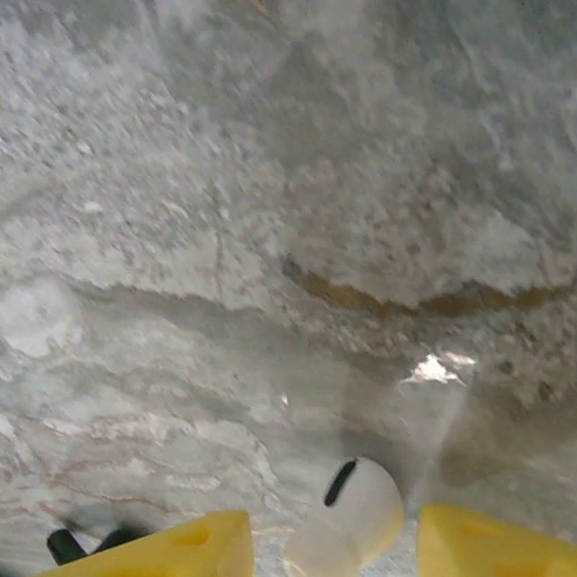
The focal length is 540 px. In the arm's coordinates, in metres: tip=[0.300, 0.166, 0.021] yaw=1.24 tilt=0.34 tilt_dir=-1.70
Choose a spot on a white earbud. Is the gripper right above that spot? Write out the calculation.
White earbud: pixel (356, 521)
Spot straight below the gripper: (334, 533)
Offset right in the image ≈ 0.004 m
Offset up in the image ≈ 0.004 m
Image right, in the arm's axes = (cos(yaw), sin(yaw)) = (cos(1.24), sin(1.24)) = (0.325, 0.946)
Image up, in the arm's axes = (-sin(yaw), cos(yaw)) = (-0.946, 0.325)
Move = offset right * image right + offset up * image up = 0.004 * (0.325, 0.946) + 0.004 * (-0.946, 0.325) = (-0.002, 0.005) m
Target = tip + move = (0.300, 0.166) + (-0.002, 0.005) = (0.298, 0.171) m
Length of the move = sqrt((-0.002)^2 + 0.005^2) = 0.005 m
Lined up (within 0.02 m)? 0.005 < 0.02, so yes
